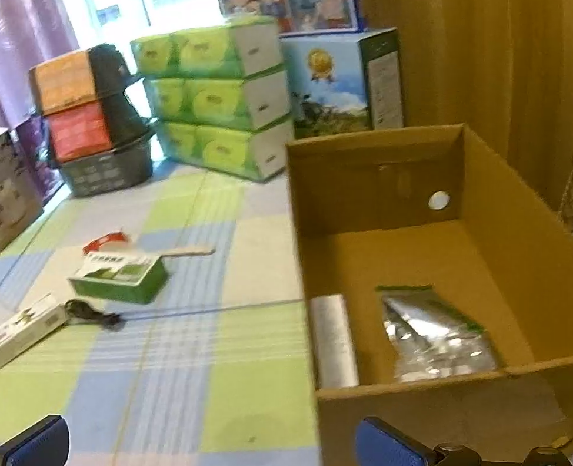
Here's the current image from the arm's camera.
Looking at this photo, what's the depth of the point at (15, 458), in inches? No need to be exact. About 3 in from the camera.
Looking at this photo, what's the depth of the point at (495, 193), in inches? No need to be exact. About 17 in from the camera.
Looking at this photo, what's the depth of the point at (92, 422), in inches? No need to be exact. About 14 in from the camera.
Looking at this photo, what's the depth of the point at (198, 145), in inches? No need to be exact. About 29 in from the camera.
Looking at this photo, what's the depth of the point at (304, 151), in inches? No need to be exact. About 19 in from the camera.
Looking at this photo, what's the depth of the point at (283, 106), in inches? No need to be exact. About 26 in from the camera.
